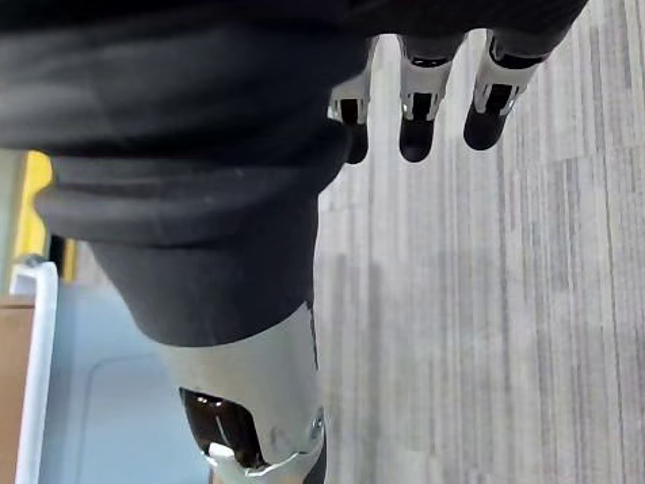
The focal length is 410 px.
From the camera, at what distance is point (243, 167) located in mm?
58

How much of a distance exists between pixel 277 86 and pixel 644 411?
1.937 ft

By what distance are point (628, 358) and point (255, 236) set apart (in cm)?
57.2

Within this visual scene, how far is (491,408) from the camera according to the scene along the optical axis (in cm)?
58.4

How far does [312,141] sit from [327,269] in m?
0.822

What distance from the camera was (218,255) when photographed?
6.3 cm

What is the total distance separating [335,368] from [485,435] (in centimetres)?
32.4

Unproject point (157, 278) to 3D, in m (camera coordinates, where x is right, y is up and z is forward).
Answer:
(-0.025, -0.006, 0.065)

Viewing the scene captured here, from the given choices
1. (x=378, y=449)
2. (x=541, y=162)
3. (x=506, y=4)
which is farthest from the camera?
(x=378, y=449)

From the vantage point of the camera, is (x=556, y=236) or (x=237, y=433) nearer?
(x=237, y=433)

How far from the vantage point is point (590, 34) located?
1.802 feet

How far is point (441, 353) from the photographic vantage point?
65.6cm

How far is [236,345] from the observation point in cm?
7.1

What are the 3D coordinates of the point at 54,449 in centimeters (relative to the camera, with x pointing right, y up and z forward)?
(-38.5, -30.0, 62.0)

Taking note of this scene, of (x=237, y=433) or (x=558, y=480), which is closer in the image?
(x=237, y=433)

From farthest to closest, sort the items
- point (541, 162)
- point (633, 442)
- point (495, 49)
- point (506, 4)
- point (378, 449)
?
1. point (378, 449)
2. point (541, 162)
3. point (633, 442)
4. point (495, 49)
5. point (506, 4)

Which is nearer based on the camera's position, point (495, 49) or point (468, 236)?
point (495, 49)

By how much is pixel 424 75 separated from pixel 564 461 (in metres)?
0.576

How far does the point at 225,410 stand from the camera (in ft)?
0.255

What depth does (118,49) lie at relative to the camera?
48mm

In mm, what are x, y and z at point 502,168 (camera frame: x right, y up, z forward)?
(277, 113, 619)

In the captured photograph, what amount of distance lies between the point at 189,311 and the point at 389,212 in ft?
2.388

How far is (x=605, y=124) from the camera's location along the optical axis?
20.51 inches
